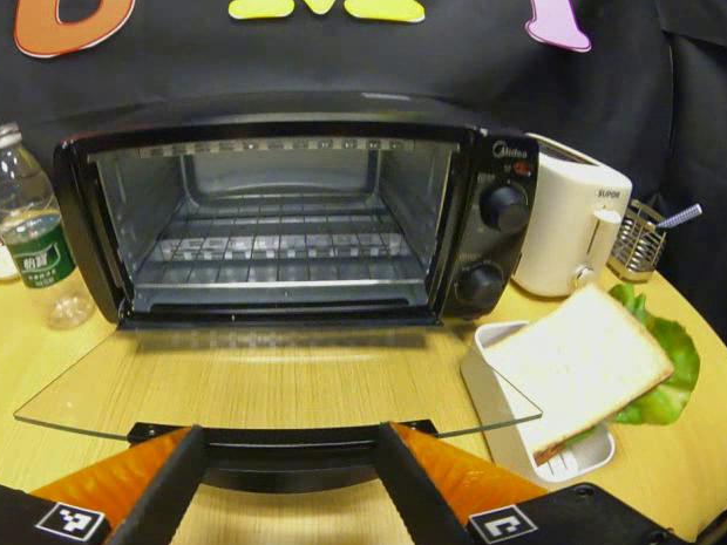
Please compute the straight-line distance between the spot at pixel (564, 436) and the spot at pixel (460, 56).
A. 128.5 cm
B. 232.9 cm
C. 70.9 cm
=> C.
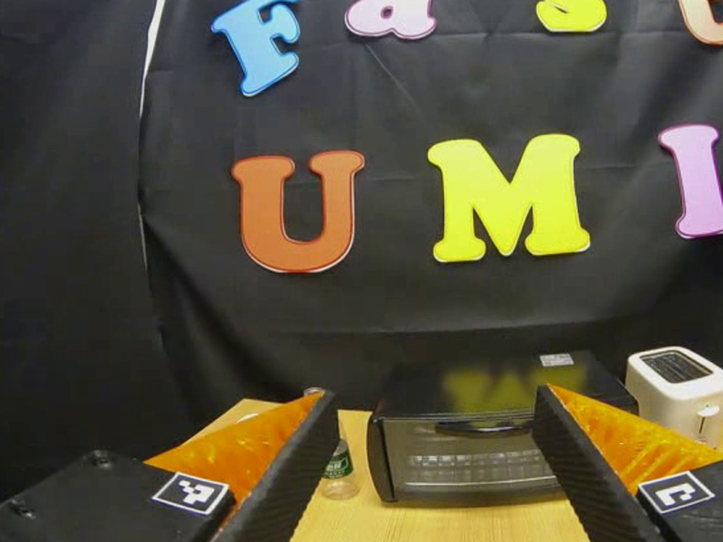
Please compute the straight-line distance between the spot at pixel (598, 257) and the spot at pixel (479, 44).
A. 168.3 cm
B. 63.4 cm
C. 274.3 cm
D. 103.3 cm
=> B.
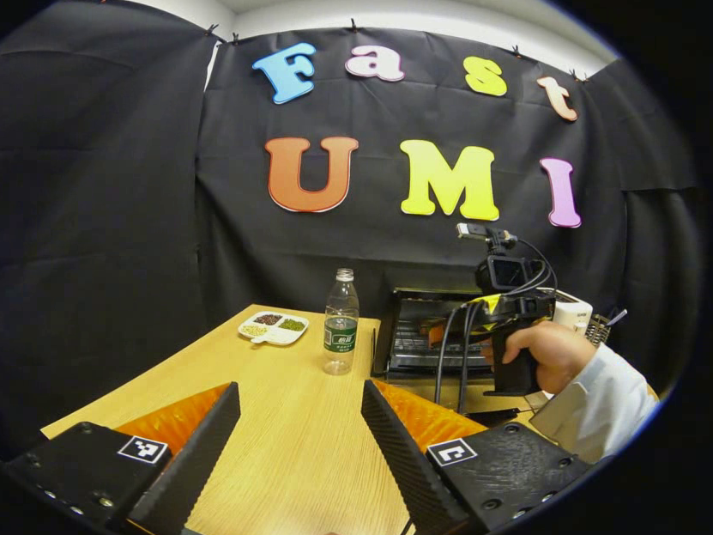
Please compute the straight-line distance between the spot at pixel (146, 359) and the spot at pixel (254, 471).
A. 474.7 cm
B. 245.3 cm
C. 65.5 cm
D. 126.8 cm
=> C.
